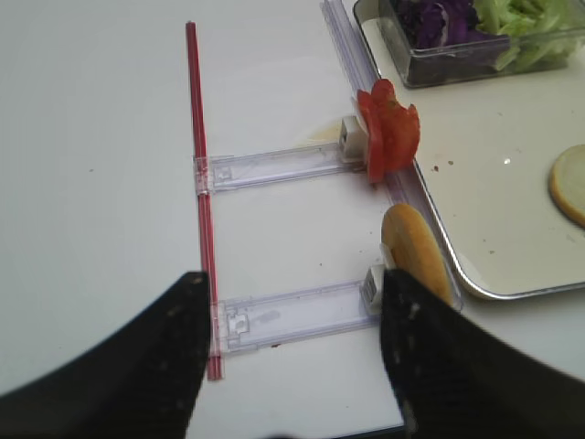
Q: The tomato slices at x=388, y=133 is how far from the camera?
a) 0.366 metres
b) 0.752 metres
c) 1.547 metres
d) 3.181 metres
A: a
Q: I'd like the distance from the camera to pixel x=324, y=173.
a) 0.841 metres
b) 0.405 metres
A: b
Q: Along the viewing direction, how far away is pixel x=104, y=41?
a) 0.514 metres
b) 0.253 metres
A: a
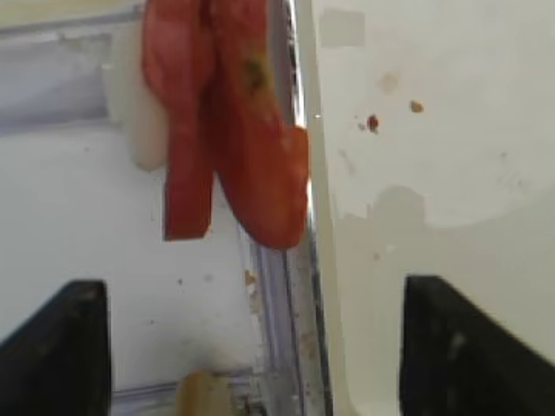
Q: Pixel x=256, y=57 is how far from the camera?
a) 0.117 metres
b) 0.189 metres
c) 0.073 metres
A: b
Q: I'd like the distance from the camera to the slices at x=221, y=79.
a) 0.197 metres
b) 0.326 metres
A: a
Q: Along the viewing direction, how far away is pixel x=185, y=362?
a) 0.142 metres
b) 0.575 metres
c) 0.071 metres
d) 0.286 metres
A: d
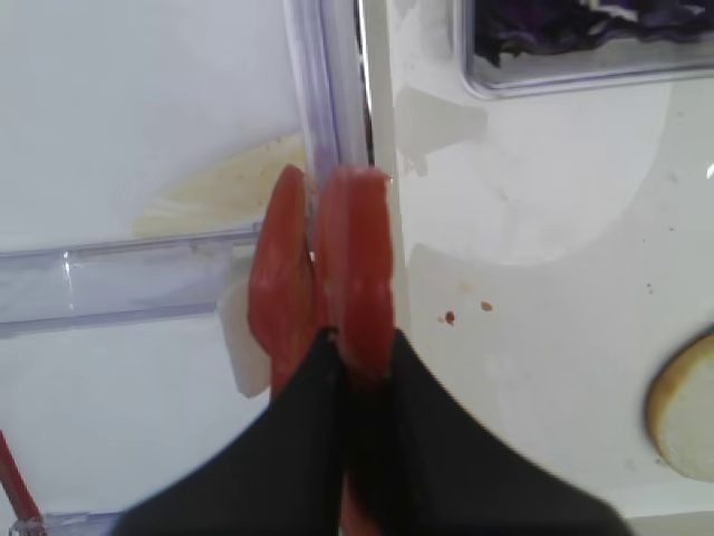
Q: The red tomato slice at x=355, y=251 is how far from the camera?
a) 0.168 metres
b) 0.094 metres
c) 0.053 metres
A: b
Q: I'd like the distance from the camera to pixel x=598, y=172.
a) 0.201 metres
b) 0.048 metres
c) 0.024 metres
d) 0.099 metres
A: a
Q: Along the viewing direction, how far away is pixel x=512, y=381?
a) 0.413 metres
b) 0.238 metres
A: b
